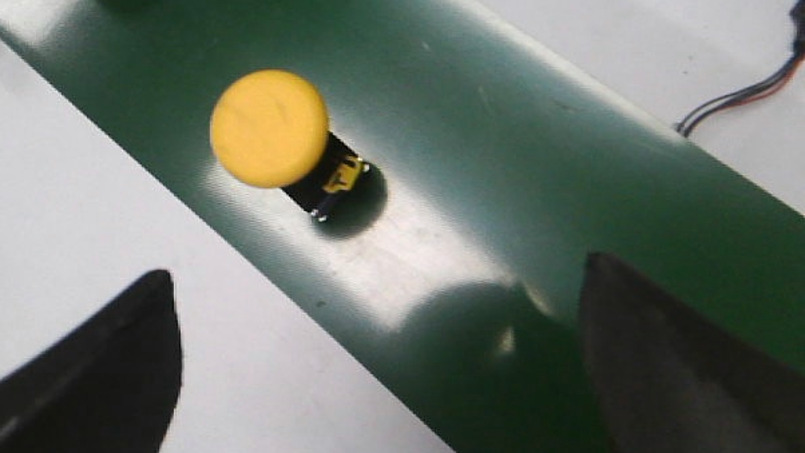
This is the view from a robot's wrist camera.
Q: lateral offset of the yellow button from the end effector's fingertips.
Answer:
3.0 cm to the left
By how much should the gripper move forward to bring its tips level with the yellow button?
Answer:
5.6 cm
